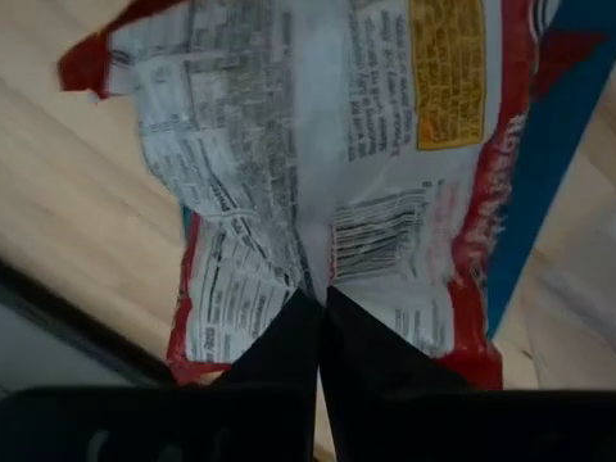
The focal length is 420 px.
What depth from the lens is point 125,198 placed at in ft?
0.770

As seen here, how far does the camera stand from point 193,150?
9.8 centimetres

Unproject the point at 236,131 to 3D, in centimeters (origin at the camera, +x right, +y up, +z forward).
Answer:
(-1.6, 2.3, 9.4)

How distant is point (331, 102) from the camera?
9.2 centimetres

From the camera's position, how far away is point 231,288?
0.121 metres

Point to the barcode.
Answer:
[376,236]

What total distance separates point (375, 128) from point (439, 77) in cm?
1.9

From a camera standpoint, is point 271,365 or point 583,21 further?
point 583,21

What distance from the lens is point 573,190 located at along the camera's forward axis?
0.649ft

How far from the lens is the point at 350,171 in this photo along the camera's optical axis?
0.322ft

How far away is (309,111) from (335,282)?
0.044m

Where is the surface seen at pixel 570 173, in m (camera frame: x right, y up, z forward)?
(0.118, 0.026, 0.193)

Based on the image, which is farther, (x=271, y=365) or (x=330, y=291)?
(x=330, y=291)

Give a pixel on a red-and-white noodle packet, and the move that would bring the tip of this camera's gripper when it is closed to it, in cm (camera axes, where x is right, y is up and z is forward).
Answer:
[321, 153], offset (-0.1, 3.8, -1.5)

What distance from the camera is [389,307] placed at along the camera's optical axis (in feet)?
0.396

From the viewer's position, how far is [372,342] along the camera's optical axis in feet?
0.240

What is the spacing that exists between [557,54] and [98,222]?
0.800 feet

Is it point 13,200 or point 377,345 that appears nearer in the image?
point 377,345

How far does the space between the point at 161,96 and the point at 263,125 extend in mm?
25
